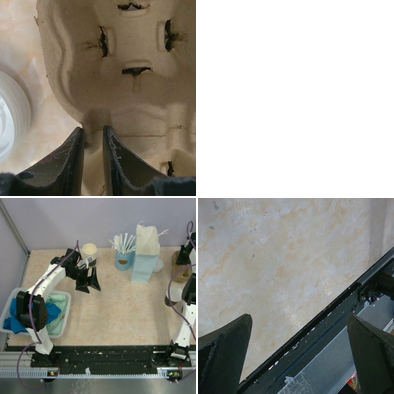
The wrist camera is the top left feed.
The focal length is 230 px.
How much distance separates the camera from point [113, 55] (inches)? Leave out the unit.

7

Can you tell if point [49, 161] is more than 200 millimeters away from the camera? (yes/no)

No

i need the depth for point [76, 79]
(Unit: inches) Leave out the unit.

6

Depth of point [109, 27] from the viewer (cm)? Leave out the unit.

17

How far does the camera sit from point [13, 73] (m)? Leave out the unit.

0.22

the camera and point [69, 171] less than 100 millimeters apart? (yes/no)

Yes

